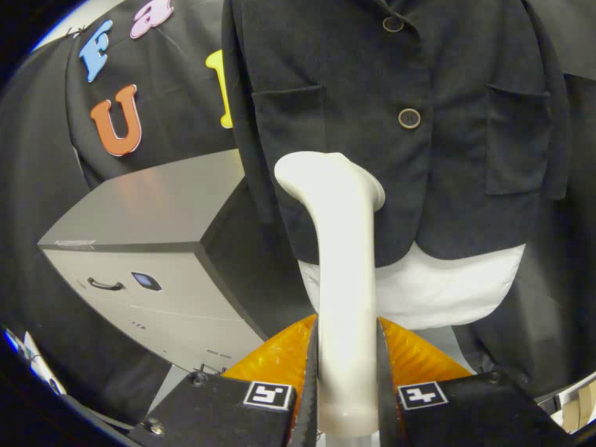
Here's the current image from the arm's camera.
depth at the cabinet at pixel [155, 262]: 266 mm.
depth margin the point at [215, 138] over the garment steamer at pixel [343, 277]: 647 mm.
Euclidean distance the cabinet at pixel [155, 262] to the garment steamer at pixel [343, 277]: 240 mm.
lens-to-jacket at pixel [393, 87] distance: 203 mm.
nearest pick (the point at [448, 341], the point at [342, 51]): The point at [342, 51].
distant one of the point at [329, 344], the point at [154, 128]: The point at [154, 128].
the point at [523, 302] distance from lens: 604 mm.
lens-to-point at [164, 103] distance: 687 mm.
